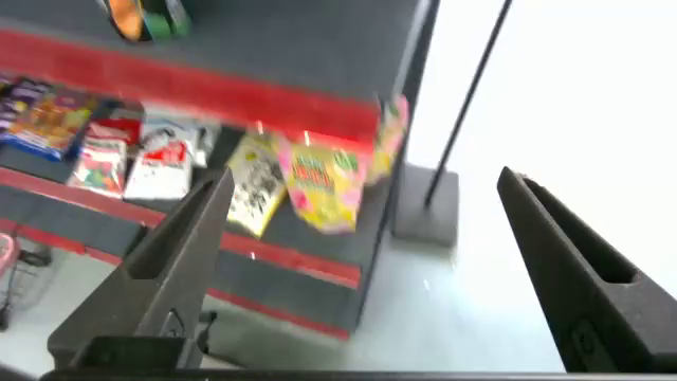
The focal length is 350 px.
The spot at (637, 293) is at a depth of 7.4 centimeters.
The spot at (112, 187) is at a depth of 71.4 centimeters.
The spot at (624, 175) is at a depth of 134.8 centimeters.
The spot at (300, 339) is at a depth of 104.5 centimeters.
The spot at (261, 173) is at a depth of 70.3 centimeters.
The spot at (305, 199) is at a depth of 62.3 centimeters.
